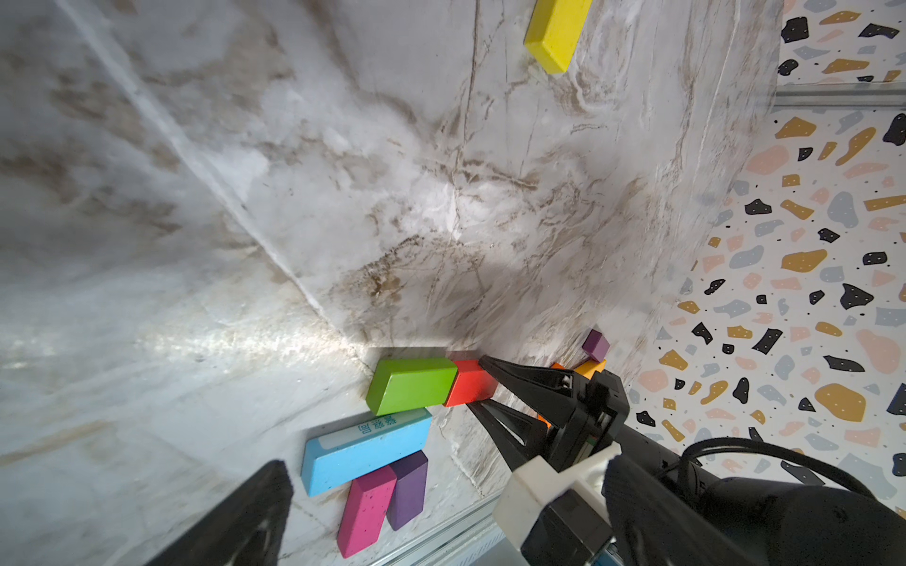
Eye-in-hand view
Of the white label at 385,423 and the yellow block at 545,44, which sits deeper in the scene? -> The white label is the farther one.
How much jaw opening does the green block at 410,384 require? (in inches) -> 1.2 inches, roughly.
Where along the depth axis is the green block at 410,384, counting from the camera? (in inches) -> About 7.9 inches.
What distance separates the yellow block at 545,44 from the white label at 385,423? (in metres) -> Around 0.231 metres, point to point.
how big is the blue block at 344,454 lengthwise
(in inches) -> I make the blue block at 344,454 about 3.4 inches.
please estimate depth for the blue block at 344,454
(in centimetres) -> The camera is 18.7 centimetres from the blue block at 344,454.
